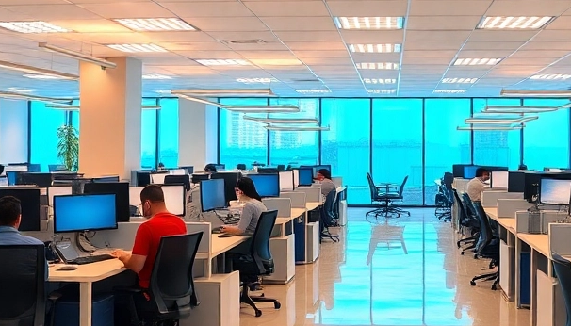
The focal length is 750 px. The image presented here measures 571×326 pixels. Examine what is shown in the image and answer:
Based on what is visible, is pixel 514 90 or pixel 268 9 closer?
pixel 268 9

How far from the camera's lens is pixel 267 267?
7.12 meters

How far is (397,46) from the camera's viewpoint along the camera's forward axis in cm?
1032

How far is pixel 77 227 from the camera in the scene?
602cm

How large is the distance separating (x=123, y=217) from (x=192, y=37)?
375 centimetres

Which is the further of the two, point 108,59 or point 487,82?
point 487,82

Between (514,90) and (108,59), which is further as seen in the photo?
(514,90)

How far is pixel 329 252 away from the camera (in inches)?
446

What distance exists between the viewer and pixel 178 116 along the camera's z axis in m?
19.8

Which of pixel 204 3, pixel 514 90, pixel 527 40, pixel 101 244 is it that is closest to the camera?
pixel 101 244

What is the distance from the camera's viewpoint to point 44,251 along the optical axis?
4.78 metres

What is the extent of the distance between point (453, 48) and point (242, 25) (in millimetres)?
3282

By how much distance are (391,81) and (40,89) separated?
802 cm

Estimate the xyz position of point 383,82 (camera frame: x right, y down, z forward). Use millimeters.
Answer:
(2117, -1727, 15851)

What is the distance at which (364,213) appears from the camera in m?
18.5

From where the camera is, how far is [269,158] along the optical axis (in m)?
21.7

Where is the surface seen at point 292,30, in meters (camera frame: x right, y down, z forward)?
(0.09, -1.61, 9.08)

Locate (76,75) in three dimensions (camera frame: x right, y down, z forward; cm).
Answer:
(-301, -127, 1114)

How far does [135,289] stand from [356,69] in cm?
865

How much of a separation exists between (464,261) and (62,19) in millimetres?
6045

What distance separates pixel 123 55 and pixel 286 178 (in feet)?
10.7

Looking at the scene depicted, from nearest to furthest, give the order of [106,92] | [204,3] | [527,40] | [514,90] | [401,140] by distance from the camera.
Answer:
[204,3] → [527,40] → [106,92] → [514,90] → [401,140]

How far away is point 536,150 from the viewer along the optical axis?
20624 mm
